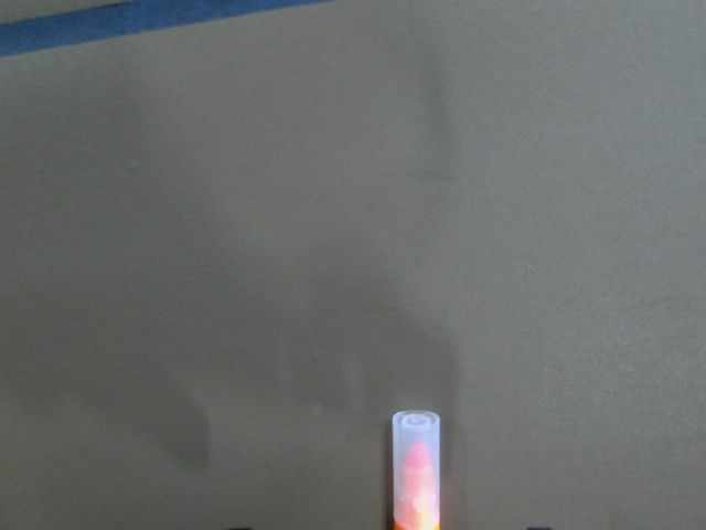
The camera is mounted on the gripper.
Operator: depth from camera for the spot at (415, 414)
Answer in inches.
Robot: roughly 6.9 in
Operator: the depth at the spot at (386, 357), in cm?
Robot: roughly 17.7 cm
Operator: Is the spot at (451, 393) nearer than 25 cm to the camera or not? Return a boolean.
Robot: true
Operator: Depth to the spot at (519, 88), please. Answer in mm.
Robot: roughly 164 mm
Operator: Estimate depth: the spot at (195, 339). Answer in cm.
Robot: roughly 17.8 cm
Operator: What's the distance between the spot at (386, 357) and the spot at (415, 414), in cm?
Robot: roughly 2.2 cm
